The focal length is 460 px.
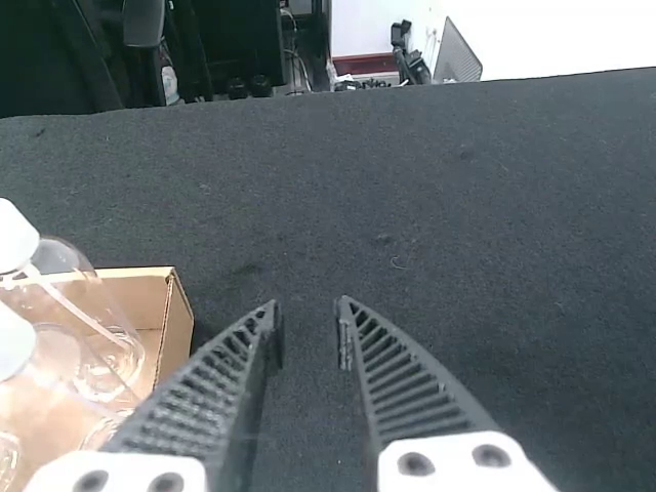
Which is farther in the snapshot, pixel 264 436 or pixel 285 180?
pixel 285 180

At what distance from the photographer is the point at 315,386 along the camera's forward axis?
0.231 metres

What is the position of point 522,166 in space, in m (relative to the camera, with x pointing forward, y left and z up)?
(0.318, -0.138, 0.051)

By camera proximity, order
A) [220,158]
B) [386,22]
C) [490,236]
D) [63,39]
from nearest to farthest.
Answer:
[490,236] → [220,158] → [63,39] → [386,22]

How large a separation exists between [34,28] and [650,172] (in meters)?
0.704

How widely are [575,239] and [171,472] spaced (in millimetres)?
275

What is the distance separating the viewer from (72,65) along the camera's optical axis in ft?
2.139

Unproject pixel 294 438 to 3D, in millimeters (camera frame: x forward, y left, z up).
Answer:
(217, 12, -92)

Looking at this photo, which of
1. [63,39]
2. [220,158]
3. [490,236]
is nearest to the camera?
[490,236]

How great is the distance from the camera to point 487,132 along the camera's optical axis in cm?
34.1

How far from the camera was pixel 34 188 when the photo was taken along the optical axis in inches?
12.55

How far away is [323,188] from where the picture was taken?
0.312m

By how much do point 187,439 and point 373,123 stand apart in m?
0.302

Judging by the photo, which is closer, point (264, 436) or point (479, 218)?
point (264, 436)

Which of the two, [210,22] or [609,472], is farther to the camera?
[210,22]

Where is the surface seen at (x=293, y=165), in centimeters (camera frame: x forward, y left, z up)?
(32.6, 1.9, 5.3)

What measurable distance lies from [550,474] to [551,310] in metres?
0.084

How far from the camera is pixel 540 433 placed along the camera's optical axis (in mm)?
217

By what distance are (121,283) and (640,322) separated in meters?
0.266

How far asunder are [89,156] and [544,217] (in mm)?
314

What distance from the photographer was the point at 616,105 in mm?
354

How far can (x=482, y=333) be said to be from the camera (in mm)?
246

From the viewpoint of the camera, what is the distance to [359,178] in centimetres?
31.6
